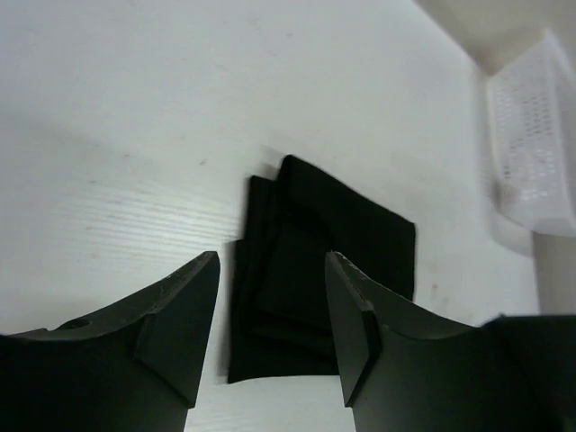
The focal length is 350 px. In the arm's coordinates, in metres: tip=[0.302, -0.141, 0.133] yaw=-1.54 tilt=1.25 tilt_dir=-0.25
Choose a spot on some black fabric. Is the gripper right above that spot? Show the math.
Black fabric: at (304, 215)
Spot straight below the gripper: (163, 280)
Error right in the image ≈ 0.106 m
Error up in the image ≈ 0.059 m
Image right, in the arm's axes = (cos(yaw), sin(yaw)) = (cos(-1.54), sin(-1.54)) = (0.031, -1.000)
Image up, in the arm's axes = (-sin(yaw), cos(yaw)) = (1.000, 0.031)
Move = error right × image right + error up × image up = 0.106 × (0.031, -1.000) + 0.059 × (1.000, 0.031) = (0.062, -0.104) m
Target = tip + move = (0.302, -0.141) + (0.062, -0.104) = (0.364, -0.245) m
Length of the move = √(0.062² + (-0.104)²) = 0.121 m
Lined up (within 0.02 m)? 0.121 ≥ 0.02, so no
